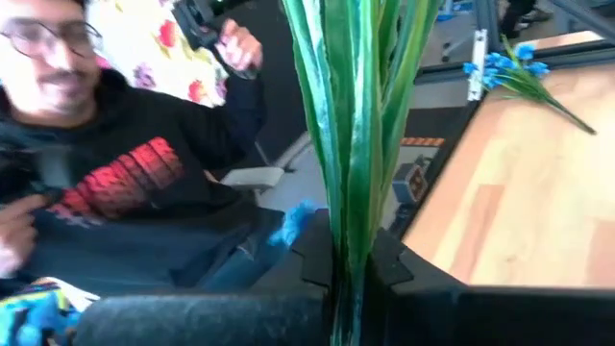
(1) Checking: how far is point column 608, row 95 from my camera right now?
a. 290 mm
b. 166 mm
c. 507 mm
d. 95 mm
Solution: c. 507 mm
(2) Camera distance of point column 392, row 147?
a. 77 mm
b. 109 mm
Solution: a. 77 mm
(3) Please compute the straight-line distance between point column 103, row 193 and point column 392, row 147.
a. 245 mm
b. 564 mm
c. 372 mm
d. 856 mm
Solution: b. 564 mm
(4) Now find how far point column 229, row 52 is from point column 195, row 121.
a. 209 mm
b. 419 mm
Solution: a. 209 mm
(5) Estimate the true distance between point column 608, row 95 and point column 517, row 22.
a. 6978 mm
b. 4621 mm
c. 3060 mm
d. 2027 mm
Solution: d. 2027 mm
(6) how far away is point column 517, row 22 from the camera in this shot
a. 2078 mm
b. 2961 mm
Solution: a. 2078 mm
